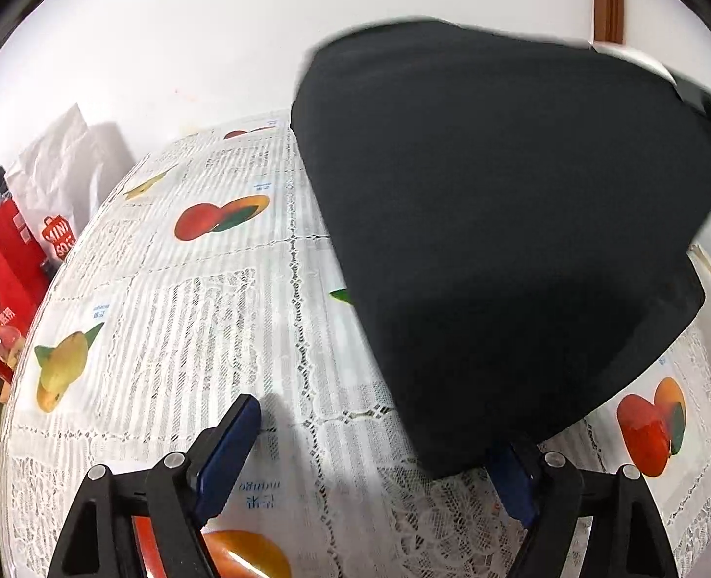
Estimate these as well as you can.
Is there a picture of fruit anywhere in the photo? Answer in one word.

Yes

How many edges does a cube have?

12 edges

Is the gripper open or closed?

Open

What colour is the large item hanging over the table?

The large item is black.

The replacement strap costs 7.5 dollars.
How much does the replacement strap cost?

7.5 dollars

The fruit-print tablecloth at column 195, row 321 vs the surface at column 229, row 92, which is nearer the lens?

The fruit-print tablecloth at column 195, row 321, it seems.

